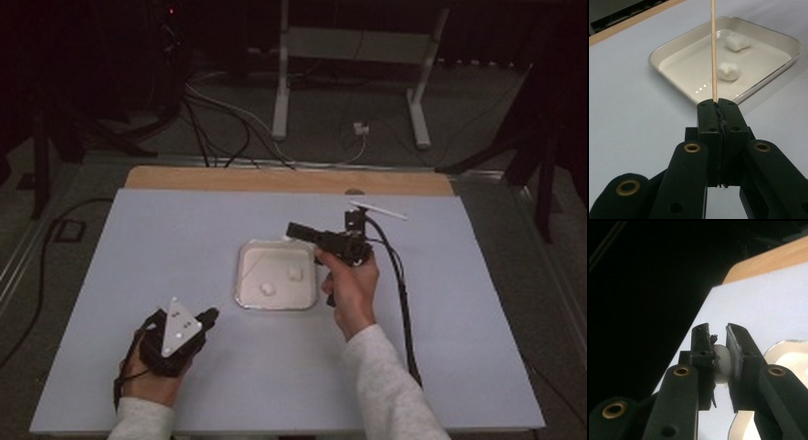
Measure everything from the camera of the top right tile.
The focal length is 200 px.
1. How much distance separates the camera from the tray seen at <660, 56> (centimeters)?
Looks like 27.8cm.
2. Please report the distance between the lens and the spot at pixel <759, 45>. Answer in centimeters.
Estimated at 26.9cm.
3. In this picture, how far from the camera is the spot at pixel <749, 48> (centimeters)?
Approximately 26.9cm.
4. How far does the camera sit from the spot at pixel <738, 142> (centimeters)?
That's 7.8cm.
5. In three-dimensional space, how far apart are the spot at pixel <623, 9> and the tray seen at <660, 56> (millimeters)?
My estimate is 1620mm.
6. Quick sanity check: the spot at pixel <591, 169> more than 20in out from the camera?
no
